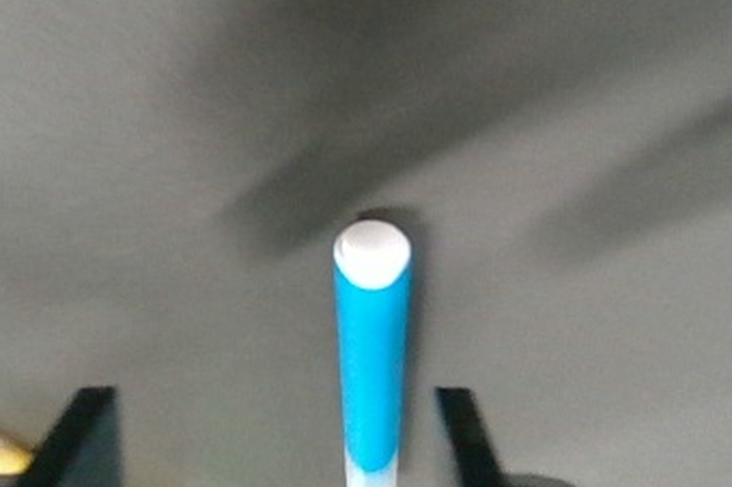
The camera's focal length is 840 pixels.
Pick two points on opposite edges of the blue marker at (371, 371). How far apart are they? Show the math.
Physical span ≈ 1.4 cm
Edges: (341, 371), (403, 371)
Apparent span = 403 - 341 = 62 px
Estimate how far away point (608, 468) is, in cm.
23.7
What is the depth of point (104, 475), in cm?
14.9
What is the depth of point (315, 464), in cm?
24.5
